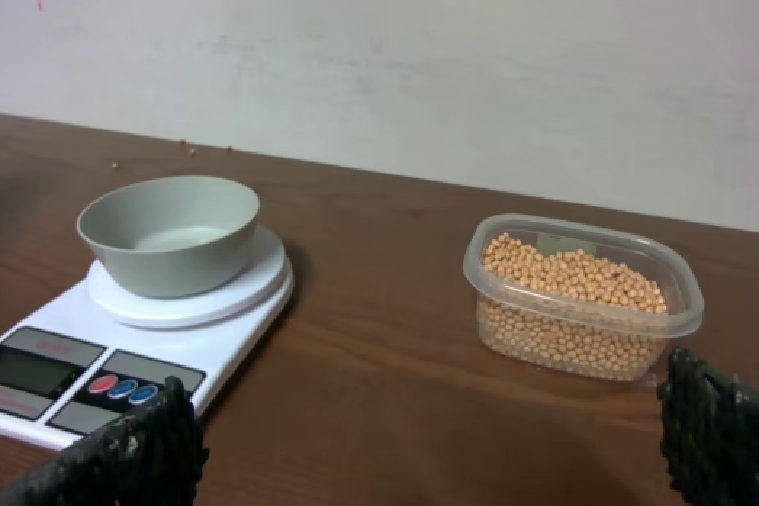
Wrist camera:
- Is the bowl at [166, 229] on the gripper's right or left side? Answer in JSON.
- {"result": "left"}
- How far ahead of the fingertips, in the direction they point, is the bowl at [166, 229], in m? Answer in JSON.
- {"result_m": 0.28}
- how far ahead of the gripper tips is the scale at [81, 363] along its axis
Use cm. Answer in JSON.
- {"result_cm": 16}
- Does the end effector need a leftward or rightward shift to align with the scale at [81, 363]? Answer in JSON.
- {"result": "left"}
